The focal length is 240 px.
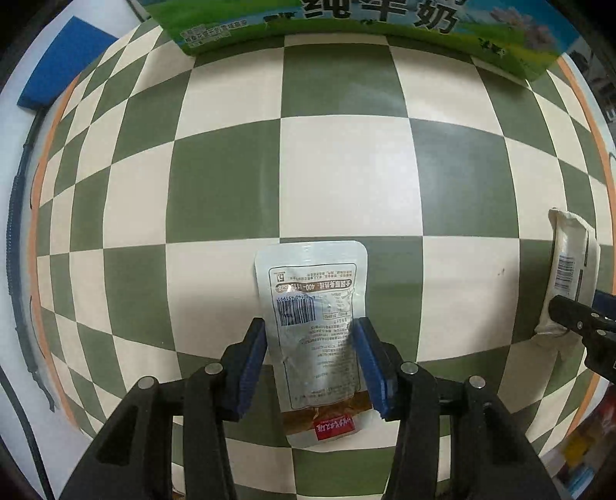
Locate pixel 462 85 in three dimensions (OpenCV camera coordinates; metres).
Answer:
(0.110, -0.126, 0.107)

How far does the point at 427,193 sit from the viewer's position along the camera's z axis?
0.113 metres

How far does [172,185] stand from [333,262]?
11.0cm

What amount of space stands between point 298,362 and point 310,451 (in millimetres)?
80

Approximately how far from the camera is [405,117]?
11.3cm

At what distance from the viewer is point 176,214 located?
0.125 meters

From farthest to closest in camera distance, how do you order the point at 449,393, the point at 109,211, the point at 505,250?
the point at 109,211, the point at 505,250, the point at 449,393

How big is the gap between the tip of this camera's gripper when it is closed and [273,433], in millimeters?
89

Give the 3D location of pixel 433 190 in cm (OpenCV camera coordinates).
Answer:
(6.8, -3.9, 11.3)

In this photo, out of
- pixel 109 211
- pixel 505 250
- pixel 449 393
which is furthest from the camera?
pixel 109 211

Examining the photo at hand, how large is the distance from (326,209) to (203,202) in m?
0.070

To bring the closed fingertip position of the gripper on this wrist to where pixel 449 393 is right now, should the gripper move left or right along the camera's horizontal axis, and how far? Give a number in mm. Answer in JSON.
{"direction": "right", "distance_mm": 47}

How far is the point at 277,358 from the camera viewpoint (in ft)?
0.380

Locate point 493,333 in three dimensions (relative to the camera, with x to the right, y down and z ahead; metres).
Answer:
(0.116, 0.045, 0.111)

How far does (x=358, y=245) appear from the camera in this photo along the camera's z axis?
0.387 ft

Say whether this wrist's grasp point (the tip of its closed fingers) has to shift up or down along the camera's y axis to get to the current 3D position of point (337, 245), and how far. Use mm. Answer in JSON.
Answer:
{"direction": "up", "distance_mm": 43}

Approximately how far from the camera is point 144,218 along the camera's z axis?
0.127 m

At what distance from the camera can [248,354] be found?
85 millimetres

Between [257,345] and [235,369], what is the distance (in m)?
0.020

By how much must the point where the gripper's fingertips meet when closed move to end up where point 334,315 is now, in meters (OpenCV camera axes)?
(0.013, -0.007, -0.012)

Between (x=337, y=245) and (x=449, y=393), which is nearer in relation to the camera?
(x=449, y=393)

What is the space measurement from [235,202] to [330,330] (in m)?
0.085

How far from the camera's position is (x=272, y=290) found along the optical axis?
118 mm

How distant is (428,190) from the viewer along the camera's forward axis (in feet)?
0.371

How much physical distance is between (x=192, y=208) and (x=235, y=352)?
0.087m
